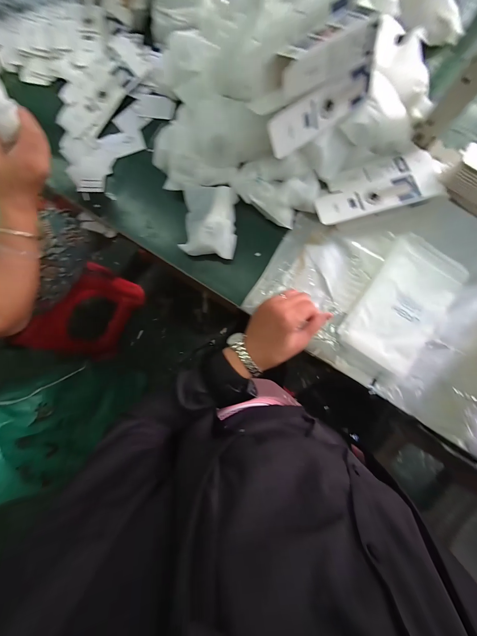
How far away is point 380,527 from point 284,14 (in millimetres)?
594

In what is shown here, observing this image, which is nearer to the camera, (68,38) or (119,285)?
(68,38)

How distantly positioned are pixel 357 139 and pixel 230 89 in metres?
0.214

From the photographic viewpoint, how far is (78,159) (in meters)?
0.468

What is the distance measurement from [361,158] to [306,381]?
452mm

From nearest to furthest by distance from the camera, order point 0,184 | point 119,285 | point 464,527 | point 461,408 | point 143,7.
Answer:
point 0,184 < point 461,408 < point 143,7 < point 464,527 < point 119,285

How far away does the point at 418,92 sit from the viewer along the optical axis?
39.7cm

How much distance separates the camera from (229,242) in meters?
0.420

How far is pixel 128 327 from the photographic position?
3.668ft

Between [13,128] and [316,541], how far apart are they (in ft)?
1.911

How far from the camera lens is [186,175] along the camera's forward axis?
420mm

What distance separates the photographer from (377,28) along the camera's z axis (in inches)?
11.57

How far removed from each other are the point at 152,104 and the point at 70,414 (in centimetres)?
83.2

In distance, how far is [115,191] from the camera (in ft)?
1.533

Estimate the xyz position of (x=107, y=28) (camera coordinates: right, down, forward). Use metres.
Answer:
(-0.251, -0.555, 0.473)

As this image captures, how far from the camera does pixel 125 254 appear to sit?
3.887 feet

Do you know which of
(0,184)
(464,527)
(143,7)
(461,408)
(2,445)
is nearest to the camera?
(0,184)

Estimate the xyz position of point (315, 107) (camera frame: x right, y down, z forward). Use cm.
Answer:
(10.7, -29.2, 34.4)

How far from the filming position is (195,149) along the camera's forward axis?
1.304 feet

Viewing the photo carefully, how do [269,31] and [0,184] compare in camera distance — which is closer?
[269,31]

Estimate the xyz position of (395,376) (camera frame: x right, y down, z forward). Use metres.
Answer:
(0.260, 0.097, 0.409)

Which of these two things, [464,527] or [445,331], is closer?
[445,331]

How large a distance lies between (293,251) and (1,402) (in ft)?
2.511
